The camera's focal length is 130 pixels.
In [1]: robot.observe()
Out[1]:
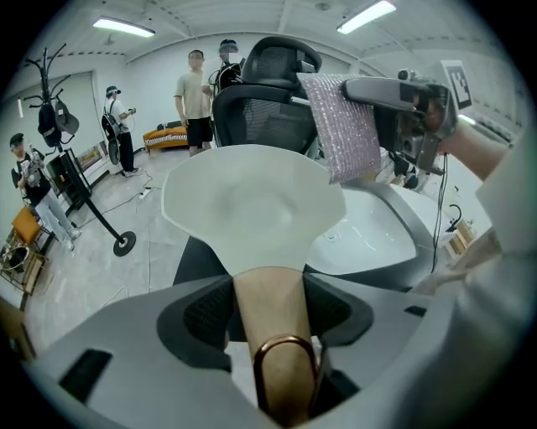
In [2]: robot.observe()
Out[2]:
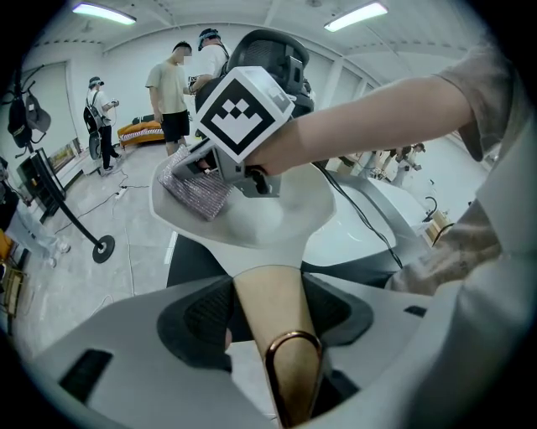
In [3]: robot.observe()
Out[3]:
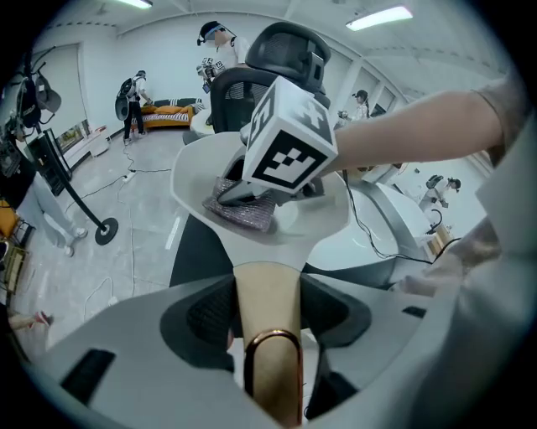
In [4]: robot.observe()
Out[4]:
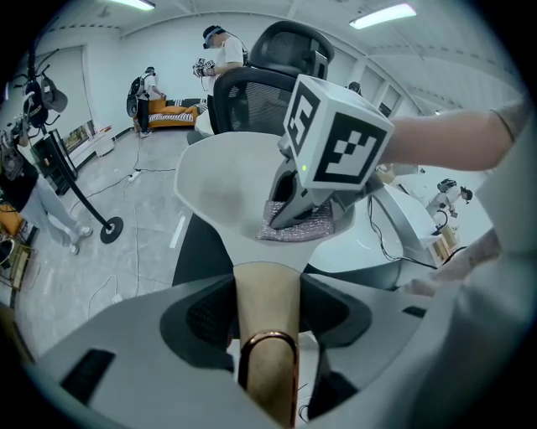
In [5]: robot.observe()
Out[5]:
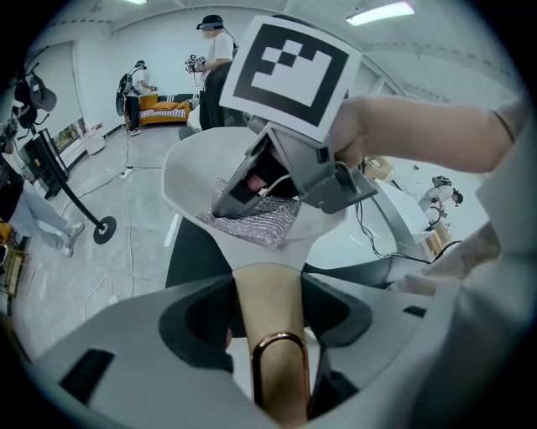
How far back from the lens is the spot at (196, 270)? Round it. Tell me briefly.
It's roughly 17 cm from the lens.
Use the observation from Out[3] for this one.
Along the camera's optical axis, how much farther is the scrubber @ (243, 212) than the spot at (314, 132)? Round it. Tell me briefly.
By about 13 cm.
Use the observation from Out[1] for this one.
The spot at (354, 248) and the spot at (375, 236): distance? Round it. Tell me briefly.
11 cm or so.
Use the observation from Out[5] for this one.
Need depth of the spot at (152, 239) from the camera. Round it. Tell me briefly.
About 84 cm from the camera.
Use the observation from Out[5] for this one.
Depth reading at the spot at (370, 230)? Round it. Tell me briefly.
Close to 34 cm.
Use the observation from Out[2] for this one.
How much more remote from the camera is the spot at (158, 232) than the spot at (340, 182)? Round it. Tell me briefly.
My estimate is 46 cm.
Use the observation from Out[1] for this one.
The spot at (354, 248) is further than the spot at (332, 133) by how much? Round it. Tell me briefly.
Around 13 cm, I think.
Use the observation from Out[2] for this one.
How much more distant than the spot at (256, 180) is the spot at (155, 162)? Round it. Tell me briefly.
The spot at (155, 162) is farther by 146 cm.
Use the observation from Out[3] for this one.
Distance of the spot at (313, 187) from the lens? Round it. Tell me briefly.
19 cm or so.
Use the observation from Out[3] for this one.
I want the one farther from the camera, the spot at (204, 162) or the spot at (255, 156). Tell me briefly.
Probably the spot at (204, 162).
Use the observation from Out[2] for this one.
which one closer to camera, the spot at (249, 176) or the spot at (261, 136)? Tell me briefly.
The spot at (261, 136) is in front.
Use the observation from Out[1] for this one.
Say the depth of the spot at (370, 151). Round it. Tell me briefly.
I'd estimate 12 cm.
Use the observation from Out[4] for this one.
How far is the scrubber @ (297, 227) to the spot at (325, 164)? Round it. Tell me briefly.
Straight line: 12 cm.
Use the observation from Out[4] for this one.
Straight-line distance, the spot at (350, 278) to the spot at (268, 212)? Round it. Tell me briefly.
Roughly 21 cm.
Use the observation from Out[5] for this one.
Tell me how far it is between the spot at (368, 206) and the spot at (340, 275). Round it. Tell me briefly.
About 35 cm apart.
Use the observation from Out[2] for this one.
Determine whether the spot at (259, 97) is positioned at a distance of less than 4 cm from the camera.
nope
